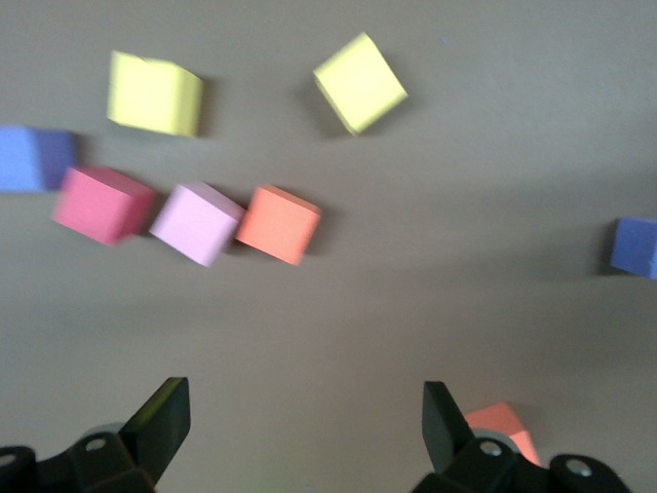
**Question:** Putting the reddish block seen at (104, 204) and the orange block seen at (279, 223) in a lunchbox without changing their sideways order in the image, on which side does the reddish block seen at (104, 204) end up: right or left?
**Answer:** Left.

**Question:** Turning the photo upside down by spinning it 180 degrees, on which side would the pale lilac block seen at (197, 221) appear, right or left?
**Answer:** Right.

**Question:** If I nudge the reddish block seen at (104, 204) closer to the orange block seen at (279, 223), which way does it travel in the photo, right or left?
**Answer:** Right.

